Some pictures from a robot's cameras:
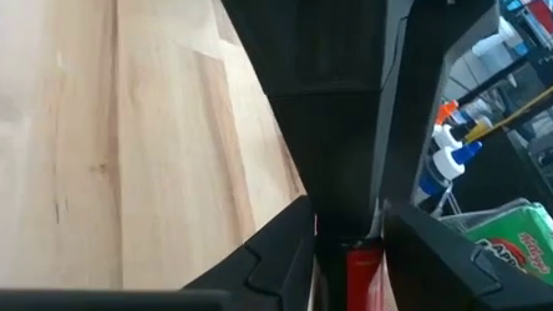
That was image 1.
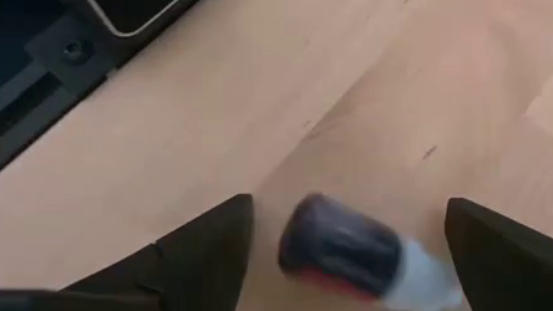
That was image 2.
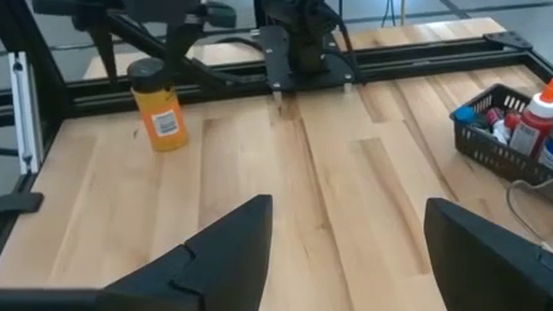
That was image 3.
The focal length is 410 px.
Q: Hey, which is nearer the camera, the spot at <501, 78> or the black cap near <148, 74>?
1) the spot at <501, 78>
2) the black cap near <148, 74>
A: 2
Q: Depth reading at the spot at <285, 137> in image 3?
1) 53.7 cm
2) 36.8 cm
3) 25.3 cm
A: 1
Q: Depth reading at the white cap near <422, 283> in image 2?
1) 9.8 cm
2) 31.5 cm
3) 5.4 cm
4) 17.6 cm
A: 1
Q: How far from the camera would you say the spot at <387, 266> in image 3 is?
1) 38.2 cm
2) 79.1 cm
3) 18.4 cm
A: 1
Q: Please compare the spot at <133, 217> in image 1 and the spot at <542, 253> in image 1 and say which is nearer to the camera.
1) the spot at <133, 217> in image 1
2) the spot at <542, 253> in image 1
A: 1
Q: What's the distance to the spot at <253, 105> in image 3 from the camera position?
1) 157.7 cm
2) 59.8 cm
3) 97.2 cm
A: 2
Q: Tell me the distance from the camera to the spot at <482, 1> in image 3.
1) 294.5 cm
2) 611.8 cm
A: 1
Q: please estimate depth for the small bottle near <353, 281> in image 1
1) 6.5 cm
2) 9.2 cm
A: 2
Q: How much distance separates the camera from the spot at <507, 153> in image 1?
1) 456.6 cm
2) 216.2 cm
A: 2
